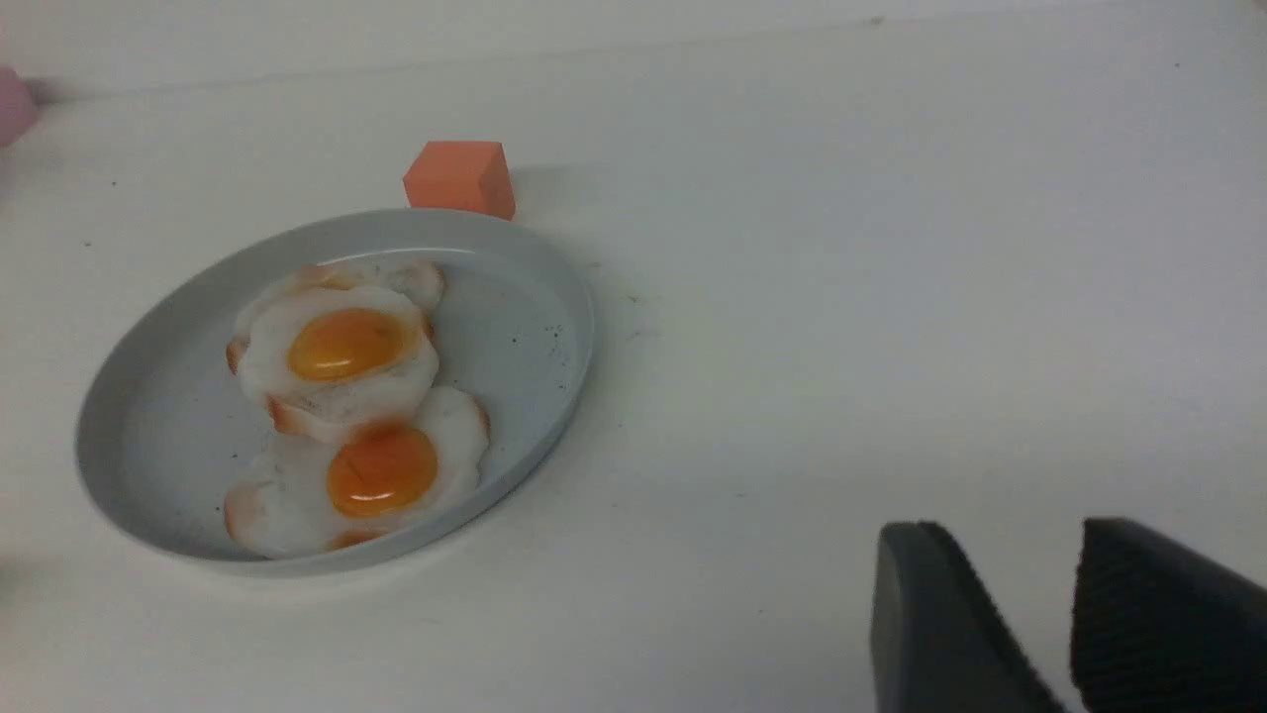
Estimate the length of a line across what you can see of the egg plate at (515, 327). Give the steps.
Real size ≈ 18.2 cm
Edges: (88, 494), (591, 297)
Apparent size = √((591 − 88)² + (494 − 297)²) = 540 px
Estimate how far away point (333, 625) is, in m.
0.270
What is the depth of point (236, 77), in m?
0.550
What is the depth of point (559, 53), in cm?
53.3
